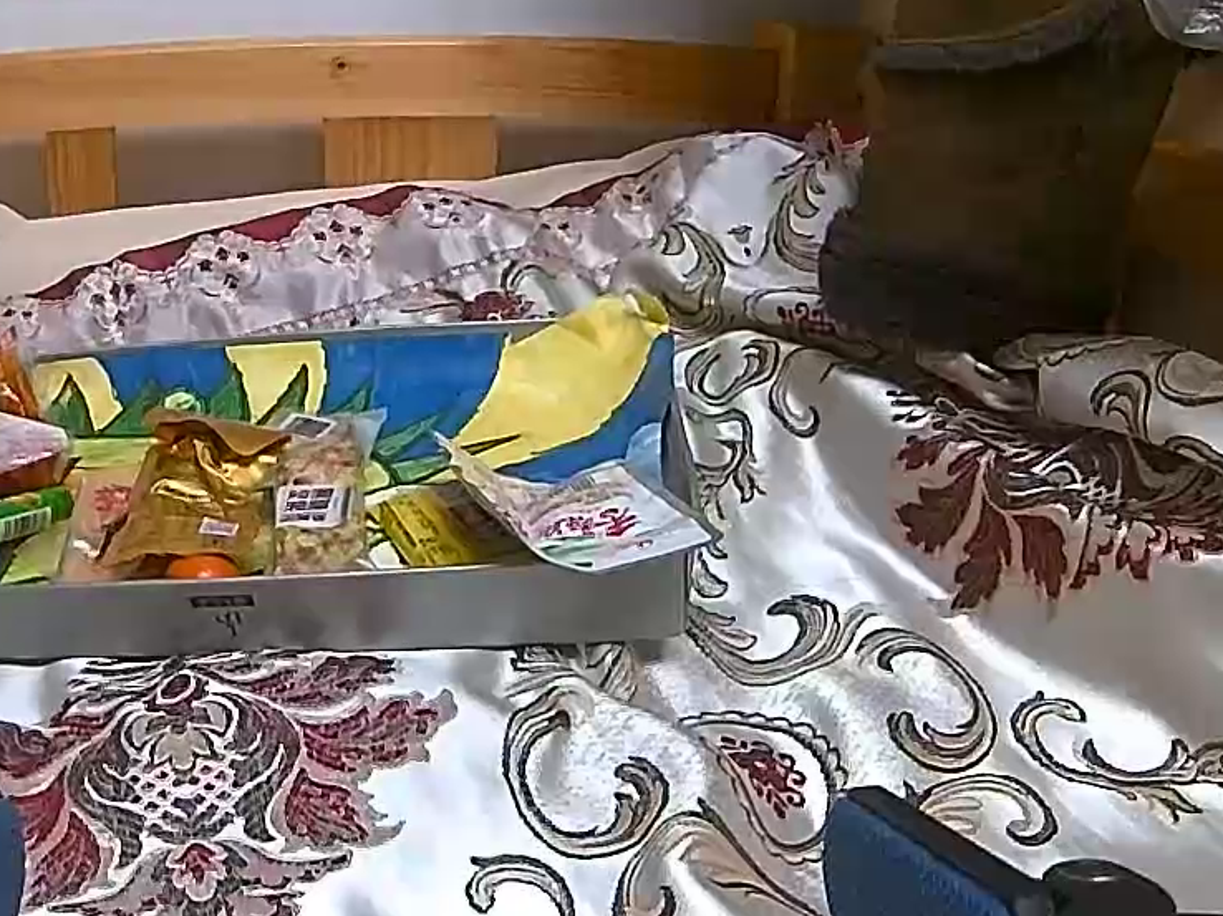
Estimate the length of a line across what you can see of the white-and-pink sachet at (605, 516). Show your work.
Actual span ≈ 7.6 cm
Endpoints: (485, 505), (700, 525)
Span in the image = √((700 − 485)² + (525 − 505)²) = 216 px
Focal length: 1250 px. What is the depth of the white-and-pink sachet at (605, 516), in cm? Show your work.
Distance from the camera = focal length × actual span ÷ span in the image = 1250 × 7.6 ÷ 216 = 44.0 cm
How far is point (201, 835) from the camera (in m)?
0.373
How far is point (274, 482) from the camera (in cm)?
51.2
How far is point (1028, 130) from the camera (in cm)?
45.7
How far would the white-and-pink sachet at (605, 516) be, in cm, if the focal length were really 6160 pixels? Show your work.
Distance from the camera = focal length × actual span ÷ span in the image = 6160 × 7.6 ÷ 216 = 216.7 cm
